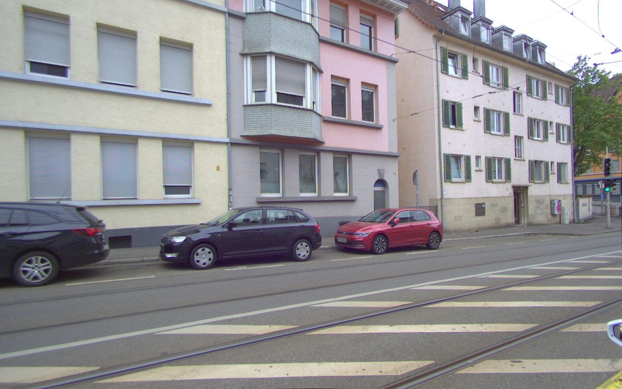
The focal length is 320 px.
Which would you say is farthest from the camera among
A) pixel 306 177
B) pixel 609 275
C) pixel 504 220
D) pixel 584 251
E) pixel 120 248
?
pixel 504 220

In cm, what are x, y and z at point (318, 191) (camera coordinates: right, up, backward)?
(22, 23, -1361)

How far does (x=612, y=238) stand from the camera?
13966mm

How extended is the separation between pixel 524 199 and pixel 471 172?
20.6ft

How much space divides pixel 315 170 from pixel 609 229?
17.6 metres

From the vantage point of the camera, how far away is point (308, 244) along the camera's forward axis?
8.90m

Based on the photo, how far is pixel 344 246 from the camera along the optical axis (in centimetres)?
1098

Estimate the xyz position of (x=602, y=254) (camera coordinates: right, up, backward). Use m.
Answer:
(8.56, -1.65, -9.46)

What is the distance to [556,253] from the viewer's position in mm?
9378

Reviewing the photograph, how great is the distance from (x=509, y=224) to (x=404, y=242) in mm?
12016

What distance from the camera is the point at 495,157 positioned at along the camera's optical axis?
21132 millimetres

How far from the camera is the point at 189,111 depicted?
35.6 ft

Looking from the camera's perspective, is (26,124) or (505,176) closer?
(26,124)

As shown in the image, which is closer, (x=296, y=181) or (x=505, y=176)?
(x=296, y=181)

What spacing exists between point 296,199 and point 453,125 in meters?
10.9

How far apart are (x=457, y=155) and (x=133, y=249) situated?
1732cm

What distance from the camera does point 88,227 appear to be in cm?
627

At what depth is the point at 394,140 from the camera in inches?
625

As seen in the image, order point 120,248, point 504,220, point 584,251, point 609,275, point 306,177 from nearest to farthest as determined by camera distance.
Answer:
point 609,275
point 120,248
point 584,251
point 306,177
point 504,220

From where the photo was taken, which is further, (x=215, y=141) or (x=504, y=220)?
(x=504, y=220)

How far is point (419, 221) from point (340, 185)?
454 cm

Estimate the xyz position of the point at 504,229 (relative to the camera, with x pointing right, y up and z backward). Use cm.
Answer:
(1048, -171, -1748)

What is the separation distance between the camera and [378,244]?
10180 millimetres
